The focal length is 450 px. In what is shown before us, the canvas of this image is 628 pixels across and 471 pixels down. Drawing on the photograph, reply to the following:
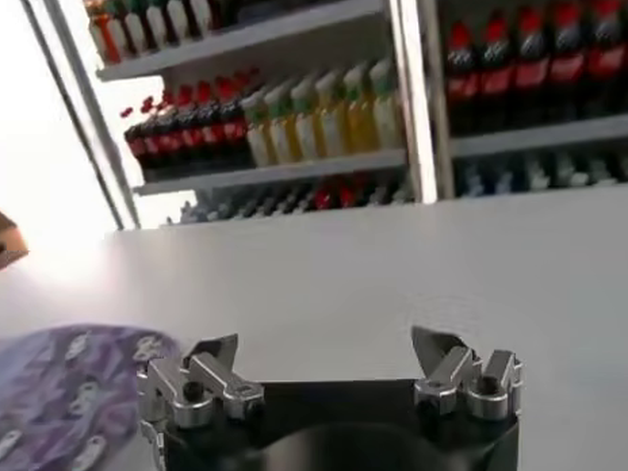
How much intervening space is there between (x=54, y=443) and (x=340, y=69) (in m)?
1.121

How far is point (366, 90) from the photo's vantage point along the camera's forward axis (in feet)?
3.702

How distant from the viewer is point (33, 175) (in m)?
2.504

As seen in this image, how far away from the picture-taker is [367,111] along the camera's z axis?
1129mm

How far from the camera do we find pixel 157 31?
1242mm

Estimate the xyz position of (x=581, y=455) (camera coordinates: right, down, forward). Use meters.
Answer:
(0.155, 0.127, 0.254)

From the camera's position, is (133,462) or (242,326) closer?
(133,462)

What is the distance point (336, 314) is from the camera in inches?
17.07

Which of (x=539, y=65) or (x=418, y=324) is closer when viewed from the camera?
(x=418, y=324)

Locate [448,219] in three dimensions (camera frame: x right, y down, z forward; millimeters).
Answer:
(168, -19, 558)

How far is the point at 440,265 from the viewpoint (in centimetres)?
46.7

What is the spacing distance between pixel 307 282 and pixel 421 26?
73.1cm

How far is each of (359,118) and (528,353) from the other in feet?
2.949

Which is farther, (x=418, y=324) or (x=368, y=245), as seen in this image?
(x=368, y=245)

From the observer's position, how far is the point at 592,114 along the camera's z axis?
0.975m

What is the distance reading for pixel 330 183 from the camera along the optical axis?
4.489ft

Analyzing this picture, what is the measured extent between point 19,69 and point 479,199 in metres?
2.435

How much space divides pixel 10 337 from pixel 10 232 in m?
2.461

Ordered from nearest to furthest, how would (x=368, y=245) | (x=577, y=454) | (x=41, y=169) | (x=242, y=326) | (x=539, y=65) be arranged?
(x=577, y=454) → (x=242, y=326) → (x=368, y=245) → (x=539, y=65) → (x=41, y=169)

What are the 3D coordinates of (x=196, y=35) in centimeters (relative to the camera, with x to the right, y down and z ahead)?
(-31.9, -54.3, 123.0)

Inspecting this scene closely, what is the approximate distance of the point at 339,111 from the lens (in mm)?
1154

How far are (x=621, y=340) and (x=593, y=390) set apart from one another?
2.25 inches

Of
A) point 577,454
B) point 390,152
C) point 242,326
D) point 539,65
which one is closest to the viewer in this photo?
point 577,454
